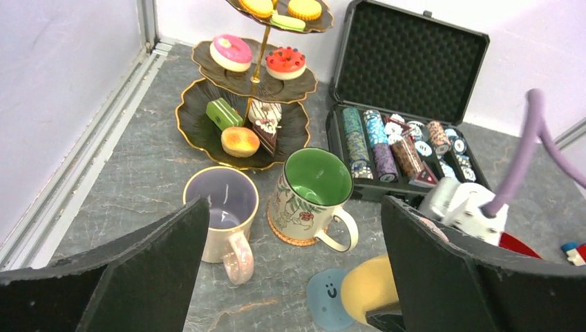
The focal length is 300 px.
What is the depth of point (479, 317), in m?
0.069
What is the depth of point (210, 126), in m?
0.553
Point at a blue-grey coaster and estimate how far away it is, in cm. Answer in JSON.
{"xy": [332, 318], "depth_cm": 41.8}
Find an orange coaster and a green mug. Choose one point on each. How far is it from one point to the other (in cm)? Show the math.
Orange coaster: pixel (298, 242), depth ≈ 46.9 cm
Green mug: pixel (318, 166), depth ≈ 46.8 cm
Gap in the image plane ≈ 12.3 cm
Depth gap = 46.9 - 46.8 = 0.1 cm
Total distance = √(gap in the image plane² + depth gap²) = √(12.3² + 0.1²) = 12.3 cm
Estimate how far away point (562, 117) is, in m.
0.846
